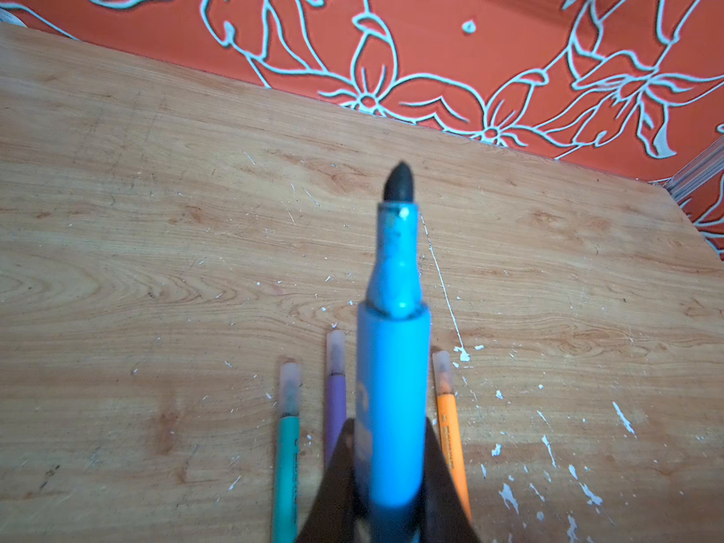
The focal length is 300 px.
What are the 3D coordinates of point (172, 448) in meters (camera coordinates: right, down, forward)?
(-0.125, 0.109, 0.214)

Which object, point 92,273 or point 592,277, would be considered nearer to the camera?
point 92,273

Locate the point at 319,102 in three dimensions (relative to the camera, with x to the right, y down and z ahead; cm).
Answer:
(-6.3, -24.2, 46.2)

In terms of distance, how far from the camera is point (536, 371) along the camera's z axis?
302 millimetres

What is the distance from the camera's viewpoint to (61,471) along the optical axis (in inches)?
7.80

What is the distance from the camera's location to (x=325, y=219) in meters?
0.35

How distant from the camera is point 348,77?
18.49 inches

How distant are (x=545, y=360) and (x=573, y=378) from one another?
3.2 cm

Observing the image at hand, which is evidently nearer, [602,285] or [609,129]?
[602,285]

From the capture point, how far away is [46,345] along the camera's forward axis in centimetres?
22.9

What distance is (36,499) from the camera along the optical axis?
0.19 m

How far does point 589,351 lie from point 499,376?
130 mm

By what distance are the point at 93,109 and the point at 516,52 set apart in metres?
0.56

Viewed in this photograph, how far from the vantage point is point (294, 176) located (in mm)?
370

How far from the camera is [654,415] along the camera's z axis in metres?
0.30

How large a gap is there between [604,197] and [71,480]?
28.36 inches

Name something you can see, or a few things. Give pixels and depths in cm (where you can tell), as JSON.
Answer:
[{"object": "green pen", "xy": [286, 451], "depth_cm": 21.5}, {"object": "blue pen", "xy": [393, 357]}]

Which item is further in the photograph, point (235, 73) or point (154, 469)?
point (235, 73)
